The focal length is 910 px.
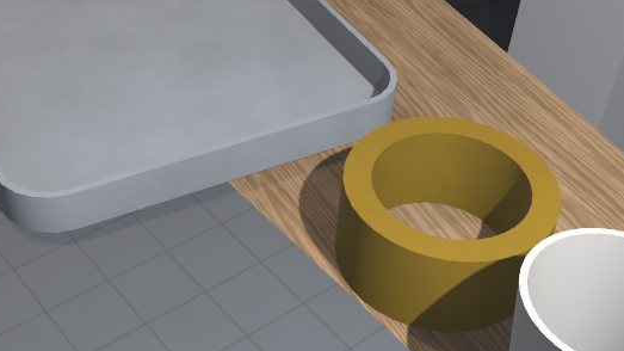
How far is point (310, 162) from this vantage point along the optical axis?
516 mm

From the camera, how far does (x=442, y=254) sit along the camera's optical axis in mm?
401

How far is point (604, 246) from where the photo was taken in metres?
0.36

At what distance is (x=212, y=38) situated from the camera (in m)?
0.60

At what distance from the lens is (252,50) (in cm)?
58.8

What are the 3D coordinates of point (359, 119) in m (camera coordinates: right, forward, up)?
(0.027, 0.521, 0.031)

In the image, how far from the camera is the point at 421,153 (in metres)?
0.47

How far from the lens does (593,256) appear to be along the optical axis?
1.202ft

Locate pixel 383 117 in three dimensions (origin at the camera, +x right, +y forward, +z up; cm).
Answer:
(4.1, 53.4, 3.3)

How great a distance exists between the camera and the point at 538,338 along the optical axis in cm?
32.4

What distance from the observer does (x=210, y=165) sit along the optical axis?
48.3 centimetres
